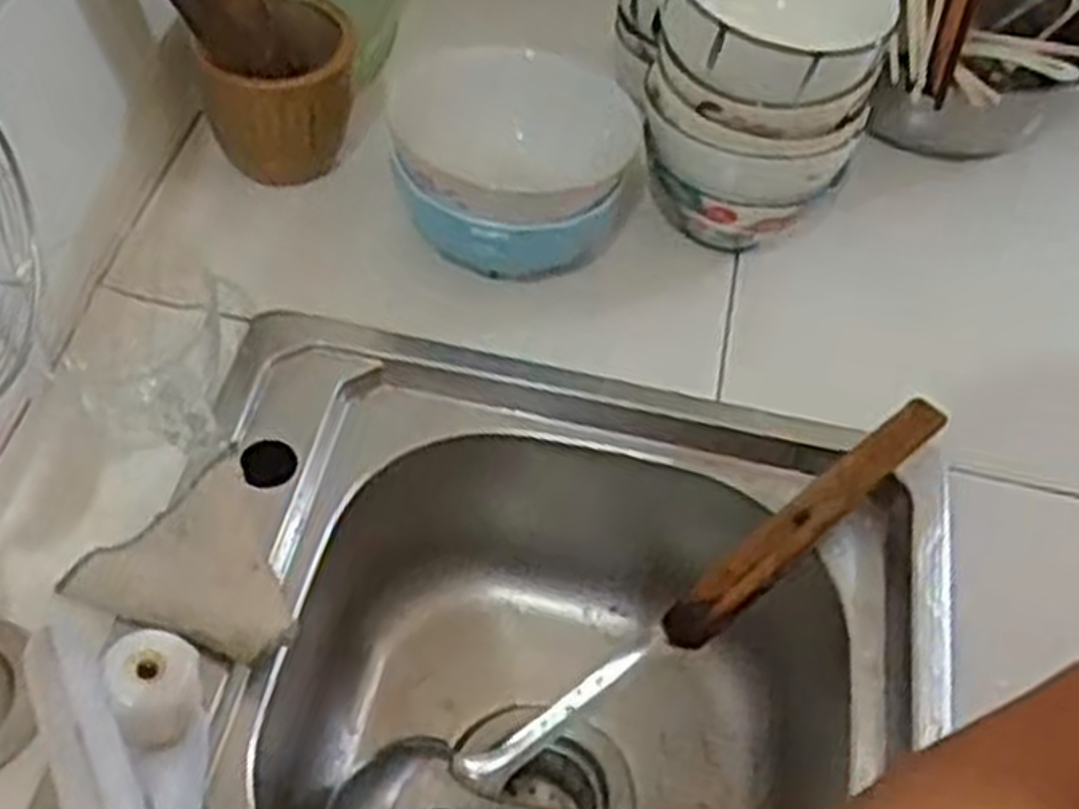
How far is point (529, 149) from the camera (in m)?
0.690
